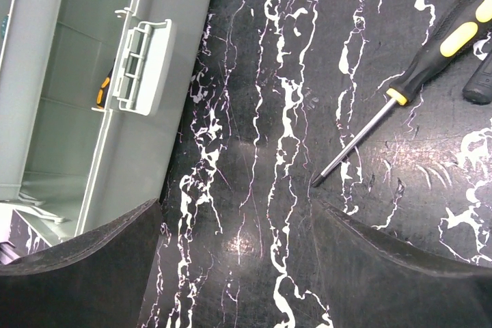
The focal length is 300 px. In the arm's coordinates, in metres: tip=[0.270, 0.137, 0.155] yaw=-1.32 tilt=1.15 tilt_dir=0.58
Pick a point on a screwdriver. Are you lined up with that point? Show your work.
Screwdriver: at (467, 22)
Spot straight below the gripper: (331, 209)
Offset right in the image ≈ 0.112 m
Offset up in the image ≈ 0.121 m
Image right, in the arm's axes = (cos(yaw), sin(yaw)) = (cos(-1.32), sin(-1.32)) = (0.248, -0.969)
Image up, in the arm's axes = (-sin(yaw), cos(yaw)) = (0.969, 0.248)
Move = offset right · image right + offset up · image up = 0.112 · (0.248, -0.969) + 0.121 · (0.969, 0.248) = (0.145, -0.079) m
Target = tip + move = (0.270, 0.137) + (0.145, -0.079) = (0.415, 0.058) m
Distance to move = √(0.145² + (-0.079)²) = 0.165 m
Lined up (within 0.02 m)? 0.165 ≥ 0.02, so no
